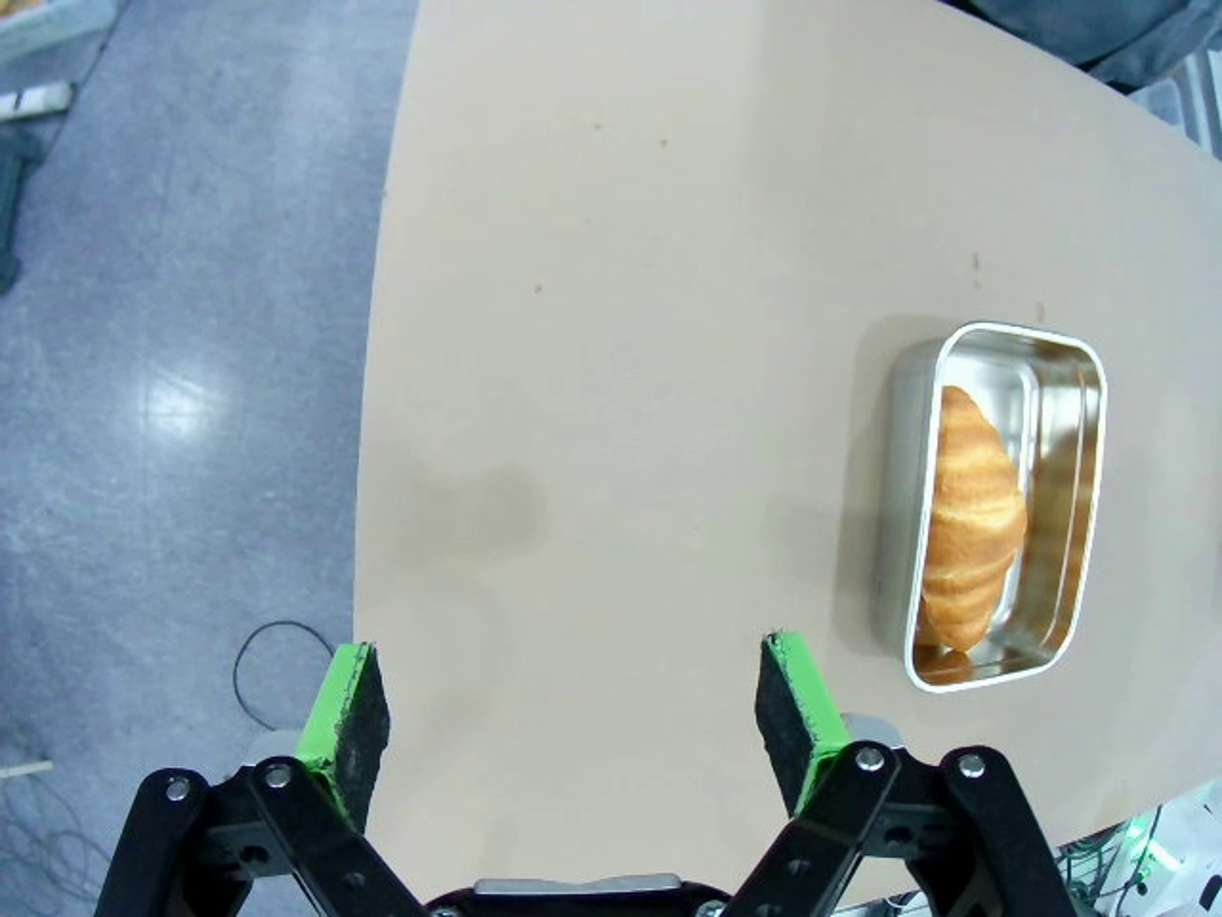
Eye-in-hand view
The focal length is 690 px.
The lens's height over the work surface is 32.7 cm.
